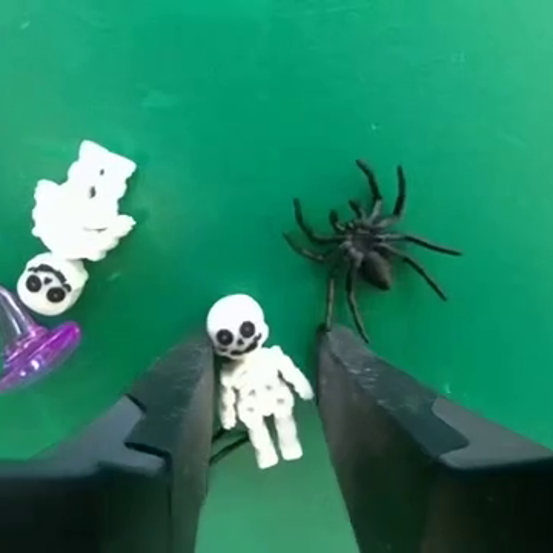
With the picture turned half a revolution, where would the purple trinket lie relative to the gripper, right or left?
right
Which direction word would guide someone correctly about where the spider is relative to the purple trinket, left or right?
right
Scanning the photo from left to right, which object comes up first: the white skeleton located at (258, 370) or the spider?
the white skeleton
